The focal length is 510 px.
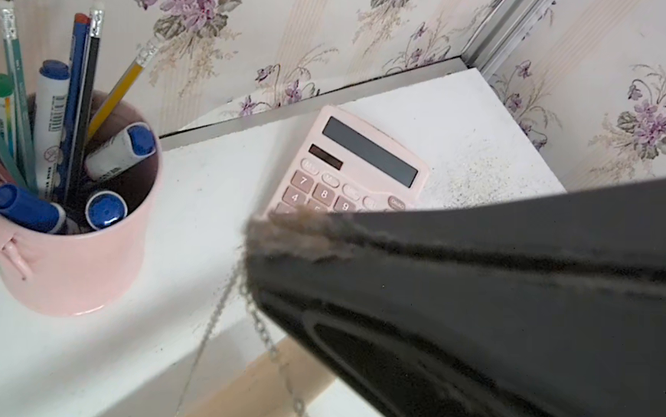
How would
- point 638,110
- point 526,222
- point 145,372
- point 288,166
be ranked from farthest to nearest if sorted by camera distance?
point 638,110 → point 288,166 → point 145,372 → point 526,222

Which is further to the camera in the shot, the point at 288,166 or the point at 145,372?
the point at 288,166

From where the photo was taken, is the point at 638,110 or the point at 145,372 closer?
the point at 145,372

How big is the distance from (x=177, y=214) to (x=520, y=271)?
15.00 inches

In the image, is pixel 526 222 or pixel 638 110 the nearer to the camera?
pixel 526 222

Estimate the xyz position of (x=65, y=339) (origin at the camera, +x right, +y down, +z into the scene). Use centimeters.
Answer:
(-17.5, 7.9, 35.2)

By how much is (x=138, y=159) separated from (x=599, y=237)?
282 millimetres

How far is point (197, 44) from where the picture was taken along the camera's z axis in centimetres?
40.9

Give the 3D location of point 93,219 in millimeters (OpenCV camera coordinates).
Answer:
(-126, 4, 276)

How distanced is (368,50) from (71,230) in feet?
1.217

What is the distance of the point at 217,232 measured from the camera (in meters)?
0.426

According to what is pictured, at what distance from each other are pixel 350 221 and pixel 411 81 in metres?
0.576

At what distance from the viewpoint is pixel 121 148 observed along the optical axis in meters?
0.301

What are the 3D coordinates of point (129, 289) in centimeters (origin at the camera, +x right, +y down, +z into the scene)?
(-14.6, 5.2, 38.1)

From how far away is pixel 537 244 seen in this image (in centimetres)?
6.9

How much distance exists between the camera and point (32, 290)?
323 mm

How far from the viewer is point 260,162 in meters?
0.472

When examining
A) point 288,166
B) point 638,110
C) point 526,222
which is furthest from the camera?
point 638,110

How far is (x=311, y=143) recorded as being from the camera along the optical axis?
470 millimetres

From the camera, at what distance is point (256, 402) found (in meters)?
0.135

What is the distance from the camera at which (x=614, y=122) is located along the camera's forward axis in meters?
0.611

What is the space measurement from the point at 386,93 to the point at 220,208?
245 millimetres

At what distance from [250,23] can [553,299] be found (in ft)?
1.323
